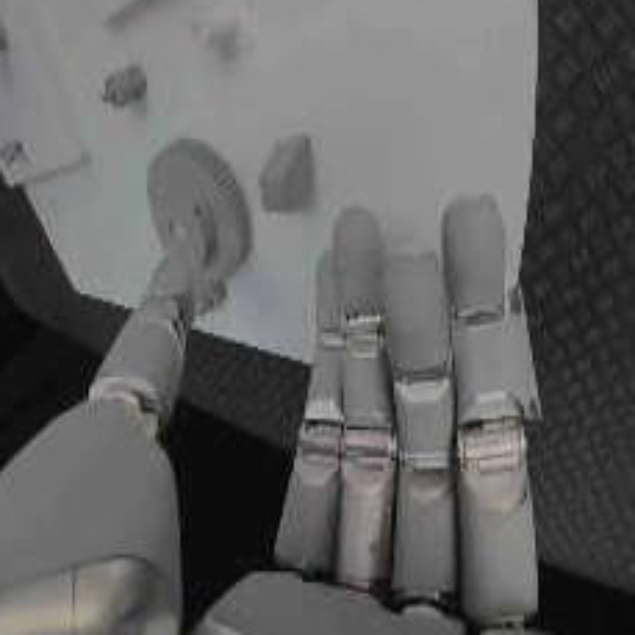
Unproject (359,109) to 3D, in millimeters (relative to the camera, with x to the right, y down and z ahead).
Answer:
(15, -56, 120)

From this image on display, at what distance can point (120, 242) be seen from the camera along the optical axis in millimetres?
230

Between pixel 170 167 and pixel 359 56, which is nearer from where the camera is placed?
pixel 359 56

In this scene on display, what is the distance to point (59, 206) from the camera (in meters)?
0.241

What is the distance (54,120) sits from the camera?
0.185 meters

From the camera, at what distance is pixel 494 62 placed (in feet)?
0.312

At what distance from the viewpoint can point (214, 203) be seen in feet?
0.507

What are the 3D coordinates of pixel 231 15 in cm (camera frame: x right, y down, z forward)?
(-2.7, -8.5, 11.4)

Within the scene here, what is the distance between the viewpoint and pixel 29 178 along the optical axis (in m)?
0.233

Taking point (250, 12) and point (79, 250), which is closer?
point (250, 12)

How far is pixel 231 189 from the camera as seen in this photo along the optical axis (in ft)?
0.504

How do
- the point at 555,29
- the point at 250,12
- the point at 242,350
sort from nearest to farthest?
1. the point at 555,29
2. the point at 250,12
3. the point at 242,350

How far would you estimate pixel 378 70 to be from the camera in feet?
0.361

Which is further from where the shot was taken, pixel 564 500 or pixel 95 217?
pixel 95 217

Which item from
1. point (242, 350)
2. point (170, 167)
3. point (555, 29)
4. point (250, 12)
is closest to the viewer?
point (555, 29)

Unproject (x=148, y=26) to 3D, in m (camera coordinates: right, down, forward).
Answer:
(-0.067, -0.100, 0.131)

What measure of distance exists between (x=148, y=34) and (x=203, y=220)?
0.070m

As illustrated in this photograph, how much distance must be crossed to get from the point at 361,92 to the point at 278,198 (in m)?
0.039

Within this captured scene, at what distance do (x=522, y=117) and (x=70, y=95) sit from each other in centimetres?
21.6

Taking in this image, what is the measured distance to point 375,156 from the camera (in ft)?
0.414

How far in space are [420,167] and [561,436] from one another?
11.7 centimetres

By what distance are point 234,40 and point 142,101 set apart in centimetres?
6.2

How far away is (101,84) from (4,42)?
3.25 inches
